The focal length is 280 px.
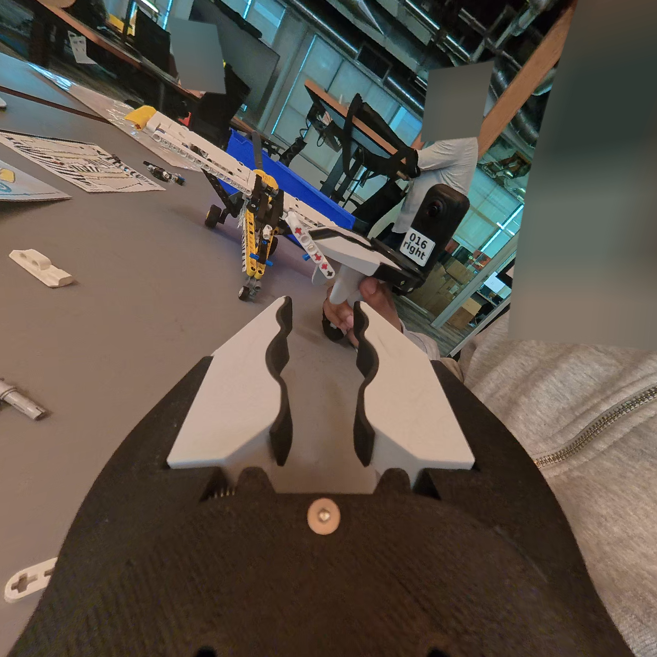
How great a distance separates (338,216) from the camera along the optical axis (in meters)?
0.538

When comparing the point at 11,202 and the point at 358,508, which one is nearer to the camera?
the point at 358,508

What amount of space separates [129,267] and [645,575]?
36.2 centimetres

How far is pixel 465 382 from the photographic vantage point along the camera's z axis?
31.3 cm

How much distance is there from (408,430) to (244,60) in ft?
21.893

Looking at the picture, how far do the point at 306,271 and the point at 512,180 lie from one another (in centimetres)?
606.9

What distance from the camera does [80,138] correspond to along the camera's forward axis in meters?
0.375

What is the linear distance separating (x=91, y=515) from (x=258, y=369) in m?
0.048

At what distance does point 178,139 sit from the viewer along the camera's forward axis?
0.288 m

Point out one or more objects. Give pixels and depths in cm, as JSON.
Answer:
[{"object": "grey pin", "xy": [21, 405], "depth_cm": 11.9}, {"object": "grey table", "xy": [124, 320], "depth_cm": 19.0}]

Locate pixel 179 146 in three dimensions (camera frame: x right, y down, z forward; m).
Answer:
(-0.152, -0.186, 0.282)

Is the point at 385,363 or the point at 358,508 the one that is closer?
the point at 358,508

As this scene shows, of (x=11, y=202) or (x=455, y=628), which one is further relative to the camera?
(x=11, y=202)

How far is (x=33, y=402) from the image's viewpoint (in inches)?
4.82

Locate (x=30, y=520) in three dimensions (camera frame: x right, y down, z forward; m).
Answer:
(-0.108, 0.070, 0.100)

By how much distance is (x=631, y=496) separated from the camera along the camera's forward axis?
13.8 cm

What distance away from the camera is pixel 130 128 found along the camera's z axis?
0.532 metres

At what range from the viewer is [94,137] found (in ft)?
1.323
